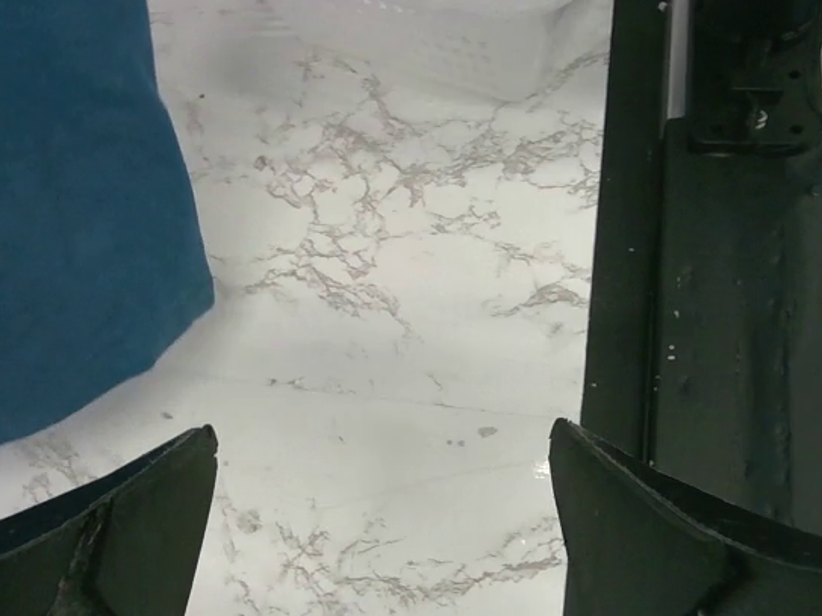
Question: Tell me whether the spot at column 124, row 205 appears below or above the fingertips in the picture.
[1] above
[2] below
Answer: [1] above

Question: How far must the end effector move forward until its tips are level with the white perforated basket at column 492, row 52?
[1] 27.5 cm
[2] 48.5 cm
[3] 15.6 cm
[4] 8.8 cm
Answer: [1] 27.5 cm

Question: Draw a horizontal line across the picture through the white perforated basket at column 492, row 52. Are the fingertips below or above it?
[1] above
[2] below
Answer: [2] below

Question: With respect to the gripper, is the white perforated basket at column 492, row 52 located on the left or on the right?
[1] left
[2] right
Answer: [2] right

